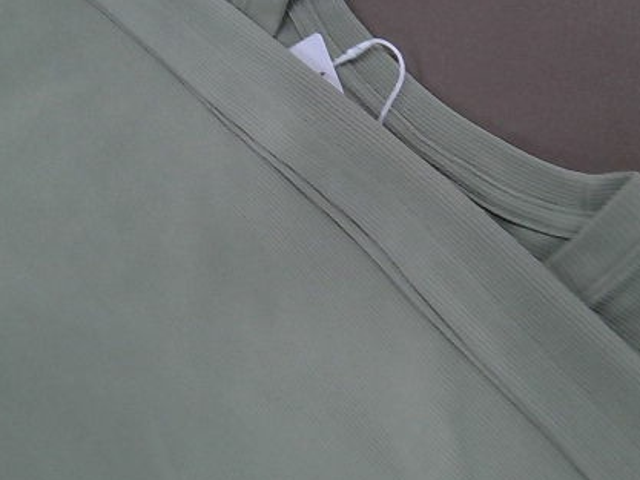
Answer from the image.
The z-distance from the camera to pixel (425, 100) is 297 millimeters.
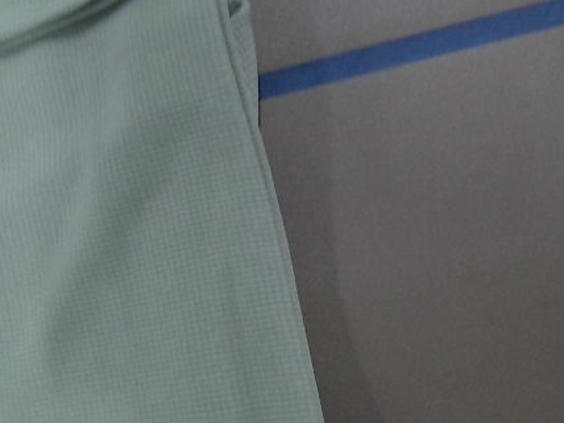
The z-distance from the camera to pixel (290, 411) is 198 millimeters.
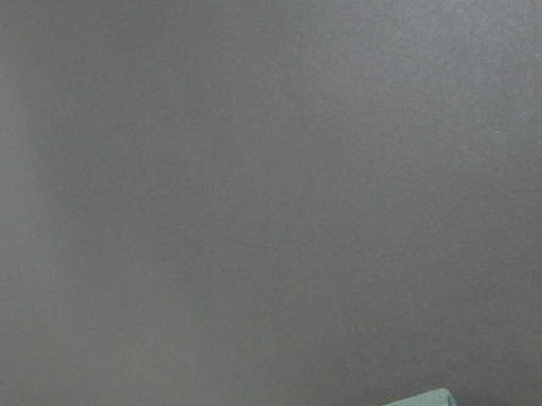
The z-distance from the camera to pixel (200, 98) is 281 millimeters.
